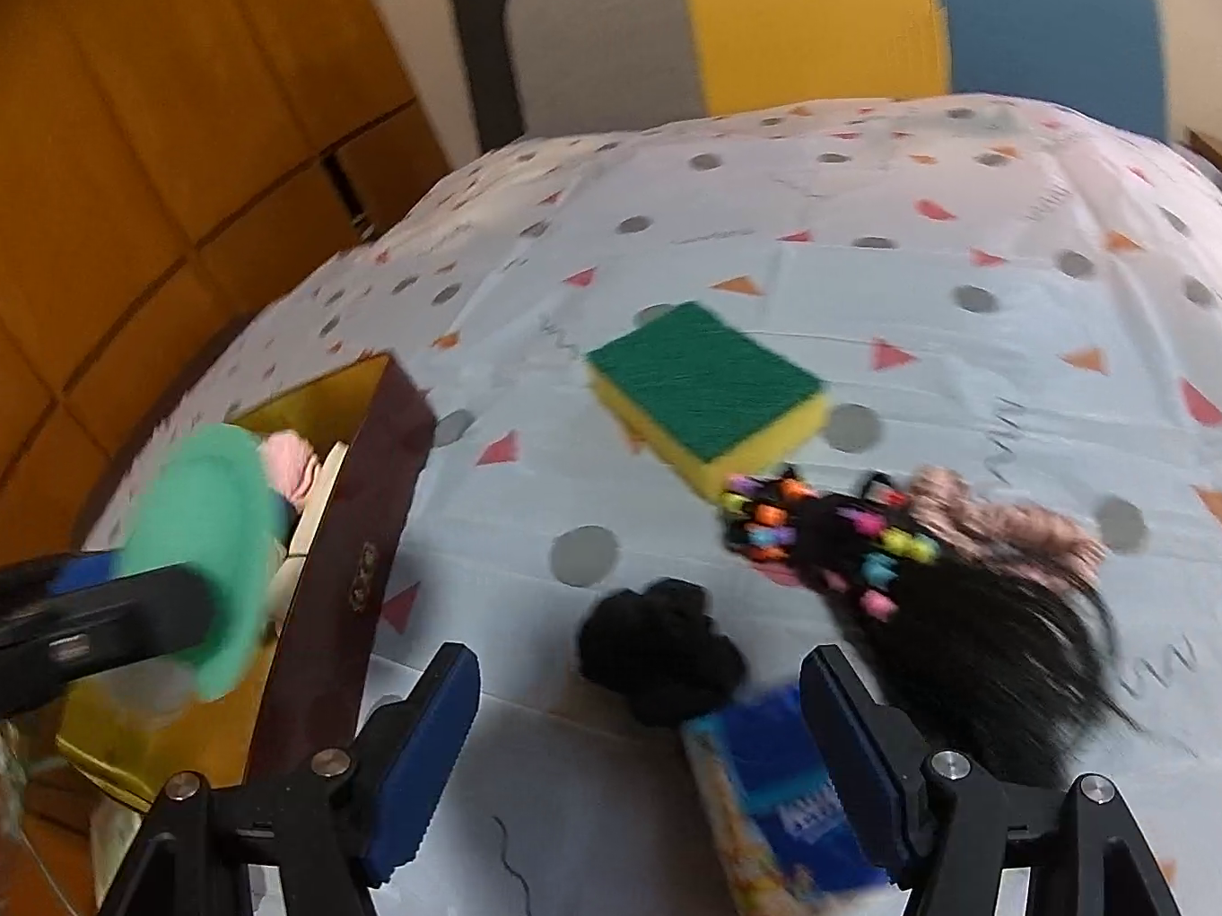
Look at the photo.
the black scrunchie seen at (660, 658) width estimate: 4 centimeters
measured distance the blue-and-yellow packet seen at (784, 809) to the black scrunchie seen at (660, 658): 6 centimeters
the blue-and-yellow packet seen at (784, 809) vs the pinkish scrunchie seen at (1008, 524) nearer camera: the blue-and-yellow packet
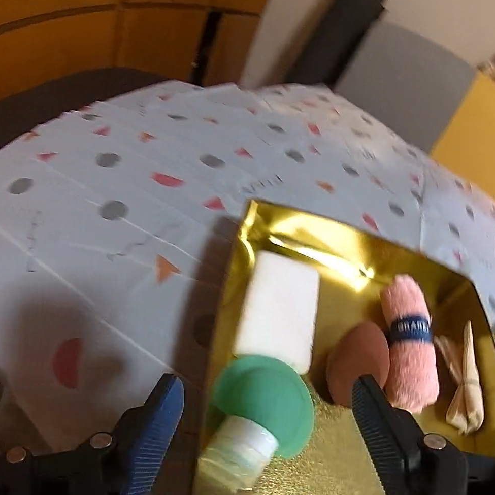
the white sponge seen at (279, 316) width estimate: 6 centimeters
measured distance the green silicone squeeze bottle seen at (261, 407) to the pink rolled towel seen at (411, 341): 14 centimeters
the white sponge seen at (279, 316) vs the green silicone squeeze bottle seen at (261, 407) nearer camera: the green silicone squeeze bottle
